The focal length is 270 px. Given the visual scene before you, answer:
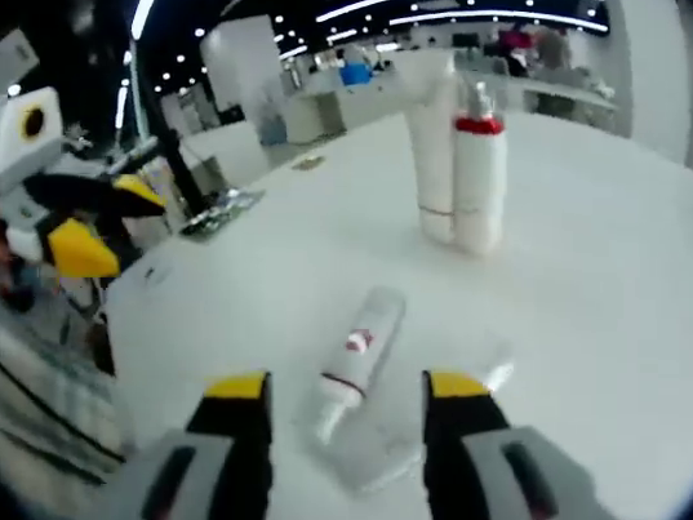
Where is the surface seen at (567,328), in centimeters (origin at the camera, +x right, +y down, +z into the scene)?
(16.0, 5.1, 14.2)

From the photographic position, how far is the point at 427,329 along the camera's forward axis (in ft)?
0.643

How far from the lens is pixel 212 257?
45.1cm

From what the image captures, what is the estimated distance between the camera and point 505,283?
198 mm

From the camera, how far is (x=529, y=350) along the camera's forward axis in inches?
5.76

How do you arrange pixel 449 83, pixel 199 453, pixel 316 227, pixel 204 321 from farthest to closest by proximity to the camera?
pixel 316 227, pixel 204 321, pixel 449 83, pixel 199 453

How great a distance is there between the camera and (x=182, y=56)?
9.300 ft

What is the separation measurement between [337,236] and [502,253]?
0.206m

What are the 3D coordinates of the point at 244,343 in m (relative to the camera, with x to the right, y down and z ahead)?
(-0.102, 0.085, 0.249)

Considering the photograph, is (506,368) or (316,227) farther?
(316,227)

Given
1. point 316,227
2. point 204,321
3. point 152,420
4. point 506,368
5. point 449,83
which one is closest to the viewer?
point 506,368

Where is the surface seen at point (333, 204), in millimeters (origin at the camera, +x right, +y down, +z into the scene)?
(-21, -92, 439)

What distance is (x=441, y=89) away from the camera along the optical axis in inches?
6.95

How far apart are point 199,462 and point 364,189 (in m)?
0.443

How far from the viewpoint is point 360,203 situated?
0.407m

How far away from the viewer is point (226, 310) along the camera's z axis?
0.306m

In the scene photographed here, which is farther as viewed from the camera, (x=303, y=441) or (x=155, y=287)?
(x=155, y=287)

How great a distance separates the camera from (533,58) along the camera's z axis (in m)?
1.803

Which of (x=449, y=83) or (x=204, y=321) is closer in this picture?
(x=449, y=83)

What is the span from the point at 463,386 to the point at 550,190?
31.8 cm

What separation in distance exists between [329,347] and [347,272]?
9.3 cm

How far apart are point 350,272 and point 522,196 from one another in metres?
0.234

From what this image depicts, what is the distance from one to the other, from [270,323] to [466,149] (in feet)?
0.801
